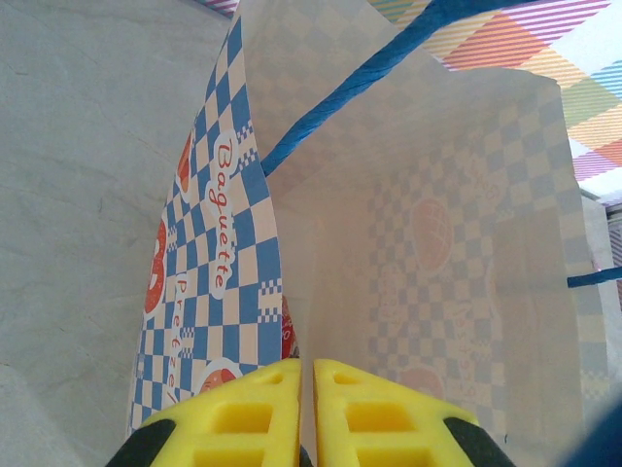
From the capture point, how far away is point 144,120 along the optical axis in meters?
0.377

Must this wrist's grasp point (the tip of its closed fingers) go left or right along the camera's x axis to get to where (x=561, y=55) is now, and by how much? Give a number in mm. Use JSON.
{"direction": "right", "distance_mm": 323}

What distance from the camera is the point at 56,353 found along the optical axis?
0.298m

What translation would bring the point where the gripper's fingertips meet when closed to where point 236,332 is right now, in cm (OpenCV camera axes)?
(-2.2, -0.6, 2.3)

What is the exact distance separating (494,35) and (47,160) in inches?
19.91

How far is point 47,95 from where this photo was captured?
34.0 centimetres

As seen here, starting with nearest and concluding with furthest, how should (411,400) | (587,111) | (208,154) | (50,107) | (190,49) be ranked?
(411,400)
(208,154)
(50,107)
(190,49)
(587,111)

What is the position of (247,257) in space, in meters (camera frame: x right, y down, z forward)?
(-0.017, 0.007, 0.112)

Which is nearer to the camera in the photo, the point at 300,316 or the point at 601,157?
the point at 300,316

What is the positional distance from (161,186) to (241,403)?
334mm

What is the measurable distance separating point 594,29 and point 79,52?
562 mm

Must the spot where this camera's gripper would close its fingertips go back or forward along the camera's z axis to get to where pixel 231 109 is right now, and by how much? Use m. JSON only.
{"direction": "forward", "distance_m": 0.022}

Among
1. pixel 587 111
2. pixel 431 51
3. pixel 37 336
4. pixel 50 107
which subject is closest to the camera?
pixel 37 336

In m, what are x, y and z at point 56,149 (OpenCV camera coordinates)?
(-0.219, -0.075, 0.334)

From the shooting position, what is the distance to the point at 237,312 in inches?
4.55

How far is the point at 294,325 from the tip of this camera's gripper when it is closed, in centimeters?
30.7

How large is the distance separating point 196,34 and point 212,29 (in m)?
0.022

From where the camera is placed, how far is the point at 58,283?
1.016 feet

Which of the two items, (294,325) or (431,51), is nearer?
(294,325)

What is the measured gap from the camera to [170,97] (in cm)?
39.6

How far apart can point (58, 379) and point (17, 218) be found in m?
0.134

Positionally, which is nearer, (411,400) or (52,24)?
(411,400)

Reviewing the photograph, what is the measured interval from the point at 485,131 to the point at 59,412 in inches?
13.91

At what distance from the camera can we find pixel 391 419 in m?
0.070

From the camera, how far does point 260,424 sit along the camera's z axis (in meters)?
0.071

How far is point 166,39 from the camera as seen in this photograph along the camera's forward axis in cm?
41.1

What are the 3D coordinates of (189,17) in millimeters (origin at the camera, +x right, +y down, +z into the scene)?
(-133, -248, 431)
